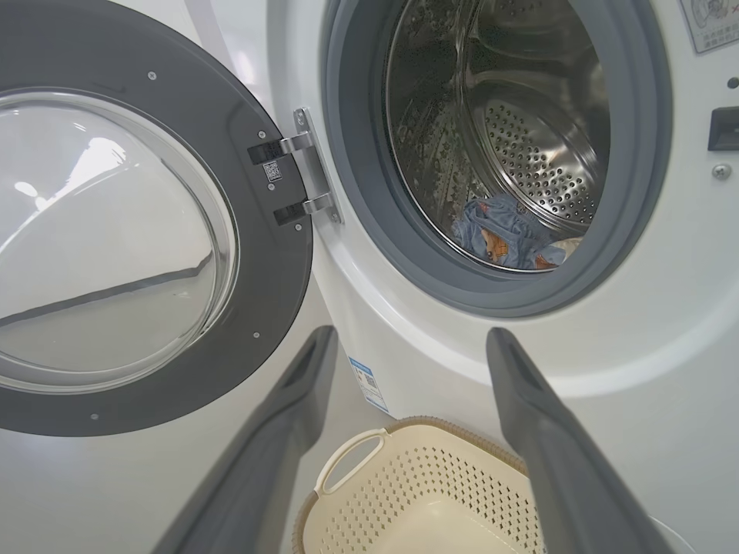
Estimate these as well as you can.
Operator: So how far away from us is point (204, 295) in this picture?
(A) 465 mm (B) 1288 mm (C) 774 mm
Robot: A
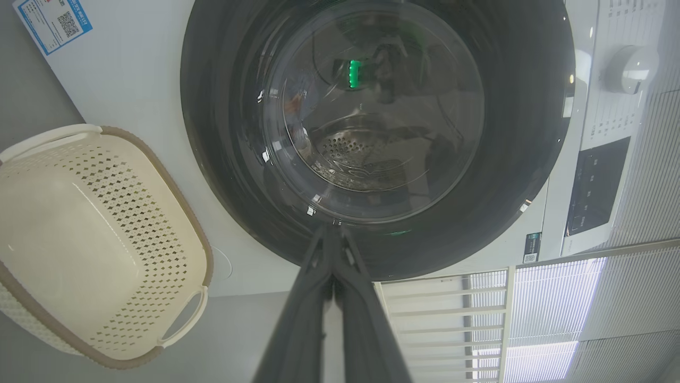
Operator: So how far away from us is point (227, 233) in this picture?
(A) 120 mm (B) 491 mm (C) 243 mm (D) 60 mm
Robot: B
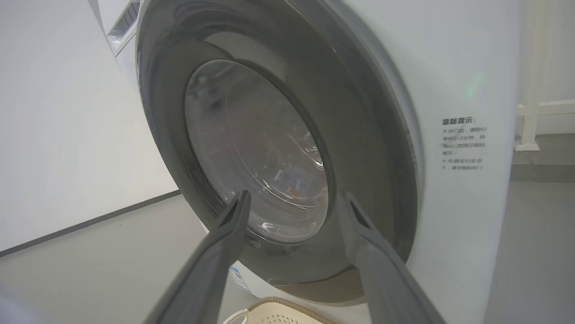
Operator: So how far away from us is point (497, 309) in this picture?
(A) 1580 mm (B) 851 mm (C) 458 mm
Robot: C
